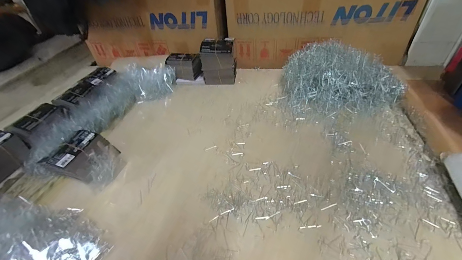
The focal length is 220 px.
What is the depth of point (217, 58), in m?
0.67
